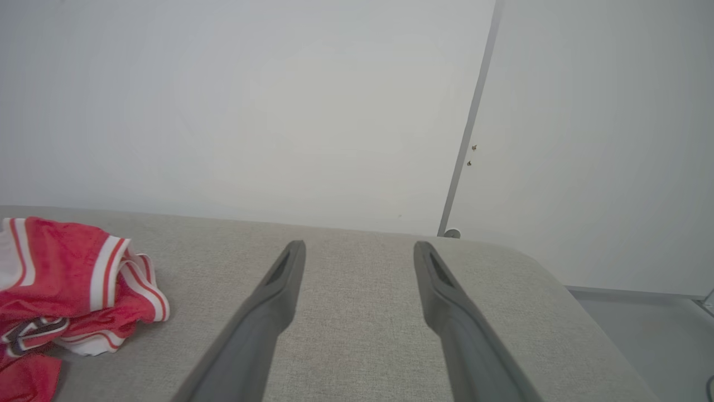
Input: Looking at this photo, would you say the point at (218, 202) is nearer to the camera than the point at (372, 254)? Yes or no?
Output: no
Input: How far is the point at (430, 151) from where the picture was taken? Answer in mm.
Output: Looks like 581 mm.
Input: Which one is more in the foreground, the point at (155, 210) or the point at (580, 266)?
Output: The point at (155, 210).
Input: From where the camera stands, is the point at (461, 272) or the point at (77, 358) closer?
Output: The point at (77, 358), I think.
